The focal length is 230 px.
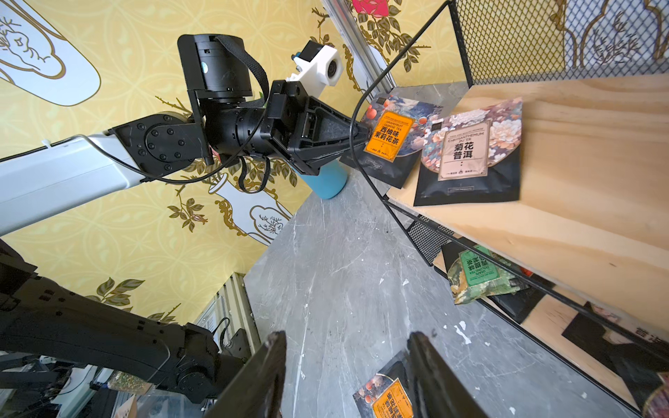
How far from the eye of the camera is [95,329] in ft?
0.967

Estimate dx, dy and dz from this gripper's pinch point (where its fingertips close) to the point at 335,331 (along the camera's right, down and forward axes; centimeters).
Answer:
(-1.2, 13.9, 29.8)

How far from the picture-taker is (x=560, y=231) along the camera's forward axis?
0.462 feet

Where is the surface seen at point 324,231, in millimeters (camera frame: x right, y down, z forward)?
(-40, 47, 559)

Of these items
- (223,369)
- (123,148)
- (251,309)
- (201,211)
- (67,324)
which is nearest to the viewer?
(123,148)

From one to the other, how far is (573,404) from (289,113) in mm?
364

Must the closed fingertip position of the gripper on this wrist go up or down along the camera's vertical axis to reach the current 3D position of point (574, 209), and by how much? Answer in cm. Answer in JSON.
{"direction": "up", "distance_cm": 5.1}

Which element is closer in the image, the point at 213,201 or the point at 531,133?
the point at 531,133

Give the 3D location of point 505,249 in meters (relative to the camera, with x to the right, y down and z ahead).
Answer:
(0.106, 0.023, 0.153)

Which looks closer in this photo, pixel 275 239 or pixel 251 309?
pixel 251 309

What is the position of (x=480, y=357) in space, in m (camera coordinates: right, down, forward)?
(0.155, 0.154, 0.263)

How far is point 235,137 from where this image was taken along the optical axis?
0.261 m

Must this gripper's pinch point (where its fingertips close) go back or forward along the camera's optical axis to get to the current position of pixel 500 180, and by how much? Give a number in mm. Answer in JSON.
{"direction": "forward", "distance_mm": 79}

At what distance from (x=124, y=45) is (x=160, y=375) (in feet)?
1.883

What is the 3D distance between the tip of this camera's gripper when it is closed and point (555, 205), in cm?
15.6

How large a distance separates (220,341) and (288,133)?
525 millimetres

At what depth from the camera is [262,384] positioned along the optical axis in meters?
0.074

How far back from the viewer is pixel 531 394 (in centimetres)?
22.5

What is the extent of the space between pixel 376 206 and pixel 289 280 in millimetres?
255

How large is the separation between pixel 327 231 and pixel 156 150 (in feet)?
1.176

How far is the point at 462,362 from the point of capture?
0.270m

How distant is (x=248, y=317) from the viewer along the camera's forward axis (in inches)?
22.04

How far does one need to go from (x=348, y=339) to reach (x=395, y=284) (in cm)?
11.0

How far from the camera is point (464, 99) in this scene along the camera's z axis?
0.254m

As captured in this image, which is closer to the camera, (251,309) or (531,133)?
(531,133)

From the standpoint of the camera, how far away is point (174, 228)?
611mm

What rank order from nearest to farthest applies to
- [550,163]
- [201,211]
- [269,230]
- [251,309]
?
[550,163] → [251,309] → [201,211] → [269,230]
